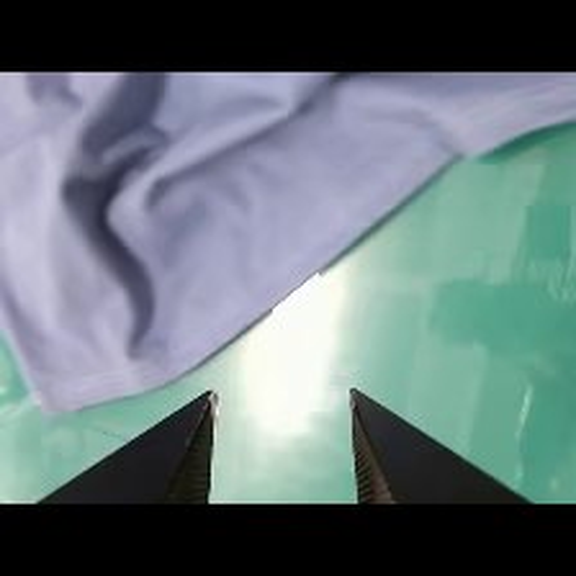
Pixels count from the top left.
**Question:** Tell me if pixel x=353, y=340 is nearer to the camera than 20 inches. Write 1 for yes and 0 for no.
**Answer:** 1

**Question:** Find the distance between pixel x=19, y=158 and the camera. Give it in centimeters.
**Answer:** About 39.0 centimeters.

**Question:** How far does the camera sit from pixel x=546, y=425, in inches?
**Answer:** About 12.4 inches.

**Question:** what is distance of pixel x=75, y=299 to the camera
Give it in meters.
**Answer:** About 0.401 meters.

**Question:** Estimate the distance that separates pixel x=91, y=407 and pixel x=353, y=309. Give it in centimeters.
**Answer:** About 20.7 centimeters.

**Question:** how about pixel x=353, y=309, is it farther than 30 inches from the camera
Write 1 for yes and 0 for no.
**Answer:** 0

